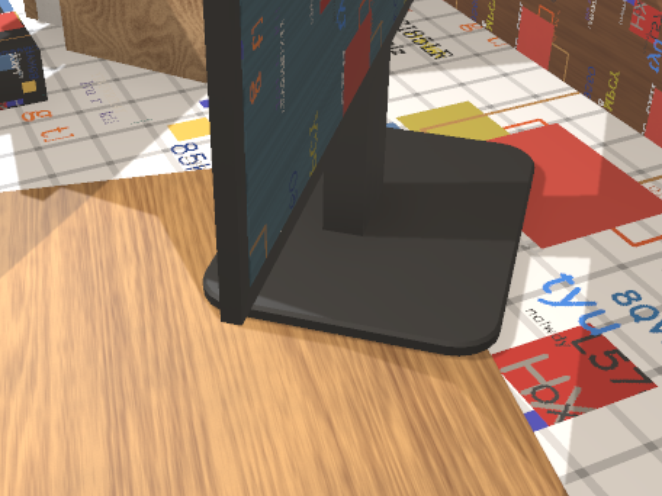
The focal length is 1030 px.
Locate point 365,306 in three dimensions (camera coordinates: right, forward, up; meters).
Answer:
(0.019, 0.568, -0.032)

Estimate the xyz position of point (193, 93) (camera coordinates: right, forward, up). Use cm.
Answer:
(-10.6, 79.3, 11.9)

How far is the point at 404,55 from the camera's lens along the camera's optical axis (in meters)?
0.852

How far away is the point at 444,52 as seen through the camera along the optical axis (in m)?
0.857

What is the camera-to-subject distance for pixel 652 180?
0.700m

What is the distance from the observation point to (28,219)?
0.648 m

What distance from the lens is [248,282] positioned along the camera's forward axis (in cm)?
36.0

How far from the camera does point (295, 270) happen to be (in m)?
0.594

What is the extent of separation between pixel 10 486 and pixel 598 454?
0.276m

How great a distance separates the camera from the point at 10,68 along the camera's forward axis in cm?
75.2

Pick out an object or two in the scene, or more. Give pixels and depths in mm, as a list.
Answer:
- monitor (291, 106): 374 mm

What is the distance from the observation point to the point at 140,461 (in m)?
0.486
